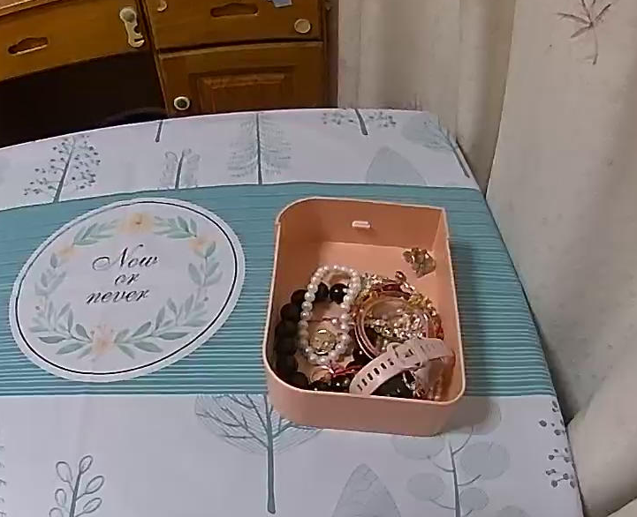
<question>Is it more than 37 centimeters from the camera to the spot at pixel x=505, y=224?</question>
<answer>Yep.</answer>
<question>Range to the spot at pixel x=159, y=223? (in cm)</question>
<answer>I'd say 49.6 centimeters.</answer>
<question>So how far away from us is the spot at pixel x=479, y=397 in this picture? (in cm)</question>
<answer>37.9 centimeters.</answer>
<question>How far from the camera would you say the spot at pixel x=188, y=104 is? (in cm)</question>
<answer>Approximately 116.7 centimeters.</answer>
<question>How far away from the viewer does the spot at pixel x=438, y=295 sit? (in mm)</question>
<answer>Roughly 433 millimeters.</answer>
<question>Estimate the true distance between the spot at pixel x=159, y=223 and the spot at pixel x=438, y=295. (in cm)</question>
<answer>About 25.9 centimeters, straight-line.</answer>
